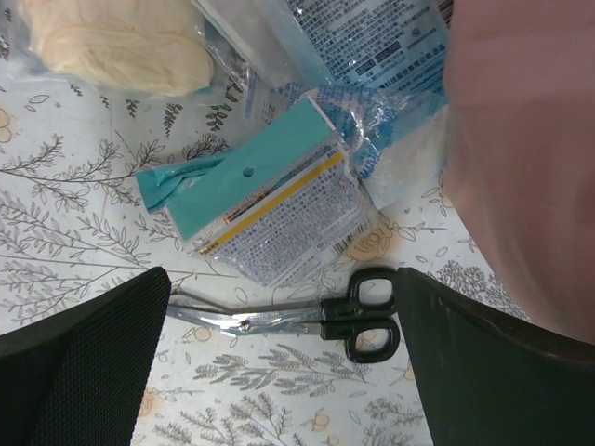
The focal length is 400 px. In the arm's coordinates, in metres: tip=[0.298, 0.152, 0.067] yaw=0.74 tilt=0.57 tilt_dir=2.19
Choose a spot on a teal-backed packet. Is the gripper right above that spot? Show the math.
Teal-backed packet: at (276, 199)
Going straight down, the gripper lands at: (277, 250)
Offset right in the image ≈ -0.001 m
Offset up in the image ≈ 0.024 m
Image right, in the arm's axes = (cos(yaw), sin(yaw)) = (cos(0.74), sin(0.74)) = (0.738, 0.674)
Image up, in the arm's axes = (-sin(yaw), cos(yaw)) = (-0.674, 0.738)
Move = offset right × image right + offset up × image up = -0.001 × (0.738, 0.674) + 0.024 × (-0.674, 0.738) = (-0.017, 0.017) m
New position = tip + move = (0.298, 0.152) + (-0.017, 0.017) = (0.281, 0.169) m
Distance to move = √((-0.017)² + 0.017²) = 0.024 m
Lined up (within 0.02 m)? 0.024 ≥ 0.02, so no
